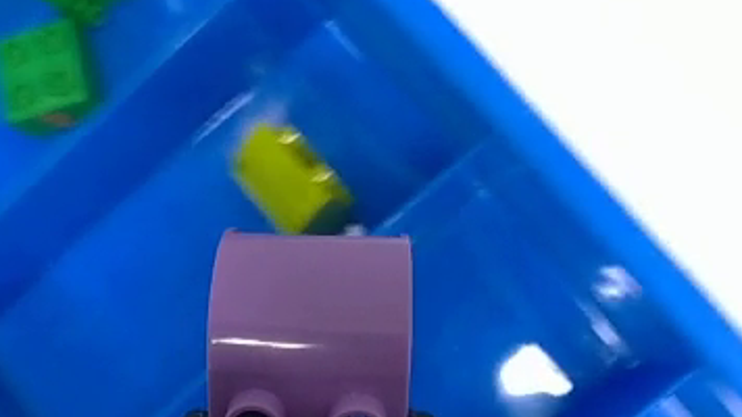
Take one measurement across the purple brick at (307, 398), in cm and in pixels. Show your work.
True size: about 3.1 cm
Edge pixels: (210, 395), (407, 403)
Apparent size = sqrt((407 - 210)^2 + (403 - 395)^2) = 197 px
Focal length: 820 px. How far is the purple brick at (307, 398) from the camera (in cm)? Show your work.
Distance from the camera = focal length * true size / apparent size = 820 * 3.1 / 197 = 12.9 cm
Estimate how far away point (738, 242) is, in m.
0.270
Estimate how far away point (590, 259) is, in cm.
22.3
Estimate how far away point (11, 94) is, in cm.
28.7
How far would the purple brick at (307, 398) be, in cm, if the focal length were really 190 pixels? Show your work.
Distance from the camera = focal length * true size / apparent size = 190 * 3.1 / 197 = 3.0 cm
